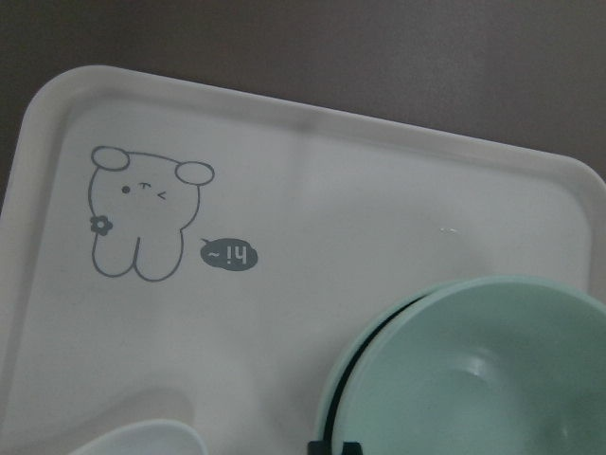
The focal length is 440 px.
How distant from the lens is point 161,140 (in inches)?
8.74

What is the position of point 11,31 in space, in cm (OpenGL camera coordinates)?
(-14.6, 9.9, -21.9)

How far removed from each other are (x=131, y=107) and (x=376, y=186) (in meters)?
0.132

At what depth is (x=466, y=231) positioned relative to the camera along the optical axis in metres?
0.238

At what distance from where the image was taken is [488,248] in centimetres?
23.9

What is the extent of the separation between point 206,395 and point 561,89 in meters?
0.260

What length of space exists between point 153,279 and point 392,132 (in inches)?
5.67

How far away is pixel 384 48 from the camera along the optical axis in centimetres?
24.4

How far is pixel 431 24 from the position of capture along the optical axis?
0.250 meters

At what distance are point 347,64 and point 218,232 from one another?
115mm

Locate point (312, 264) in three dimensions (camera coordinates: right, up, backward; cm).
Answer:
(0.5, -1.8, -22.6)

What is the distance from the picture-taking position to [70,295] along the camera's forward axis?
0.687ft

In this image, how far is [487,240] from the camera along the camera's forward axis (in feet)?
0.786

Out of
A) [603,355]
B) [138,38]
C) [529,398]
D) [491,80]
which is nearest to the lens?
[603,355]

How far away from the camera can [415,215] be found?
23.6 centimetres

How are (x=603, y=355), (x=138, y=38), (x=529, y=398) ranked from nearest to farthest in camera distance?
1. (x=603, y=355)
2. (x=529, y=398)
3. (x=138, y=38)

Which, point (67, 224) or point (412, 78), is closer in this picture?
point (67, 224)

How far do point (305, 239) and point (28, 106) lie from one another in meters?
0.146

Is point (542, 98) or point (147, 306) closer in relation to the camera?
point (147, 306)

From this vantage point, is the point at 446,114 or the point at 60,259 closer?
the point at 60,259

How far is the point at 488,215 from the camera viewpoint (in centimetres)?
24.1

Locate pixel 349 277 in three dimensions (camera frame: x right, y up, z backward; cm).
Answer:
(2.4, -2.4, -22.8)

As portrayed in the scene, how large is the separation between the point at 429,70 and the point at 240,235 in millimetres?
140
